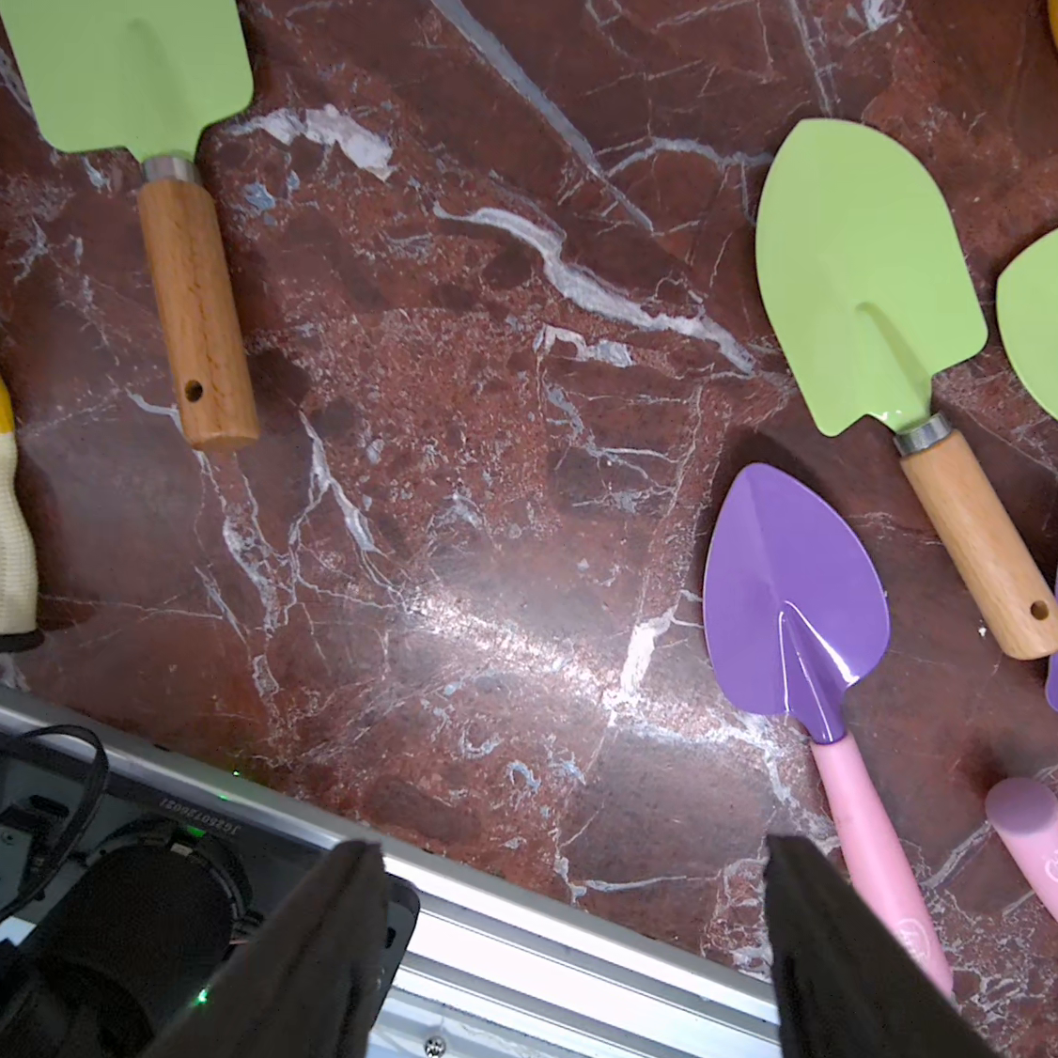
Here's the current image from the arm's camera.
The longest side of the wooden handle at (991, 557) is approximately 79mm.
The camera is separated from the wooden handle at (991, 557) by 222mm.
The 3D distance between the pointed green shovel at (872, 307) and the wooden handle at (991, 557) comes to 93mm.
